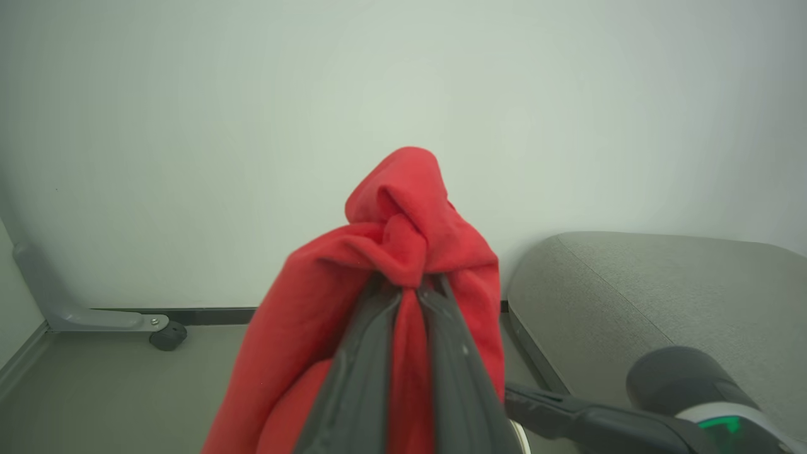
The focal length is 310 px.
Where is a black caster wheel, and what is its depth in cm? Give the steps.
Pixel: (166, 338)
Edge pixels: (156, 347), (181, 324)
Size in the image = sqrt((181 - 156)^2 + (347 - 324)^2) = 34 px
Physical size ≈ 6.6 cm
Distance = focal length * physical size / size in the image = 310 * 6.6 / 34 = 60.2 cm
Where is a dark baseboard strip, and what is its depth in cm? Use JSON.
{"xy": [203, 316], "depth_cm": 67.3}
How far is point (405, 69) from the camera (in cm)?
51.2
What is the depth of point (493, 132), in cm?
61.0
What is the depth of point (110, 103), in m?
0.435
